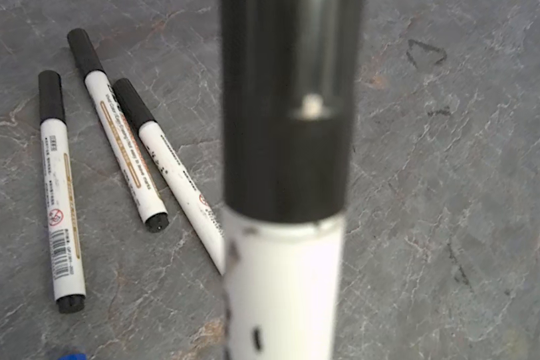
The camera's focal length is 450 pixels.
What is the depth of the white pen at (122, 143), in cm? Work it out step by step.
Physical size ~ 13.8 cm
Edge pixels: (72, 30), (161, 230)
Size in the image = sqrt((161 - 72)**2 + (230 - 30)**2) = 219 px
Distance = focal length * physical size / size in the image = 450 * 13.8 / 219 = 28.4 cm
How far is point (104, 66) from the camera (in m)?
0.30
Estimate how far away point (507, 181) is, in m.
0.37
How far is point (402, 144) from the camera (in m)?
0.35
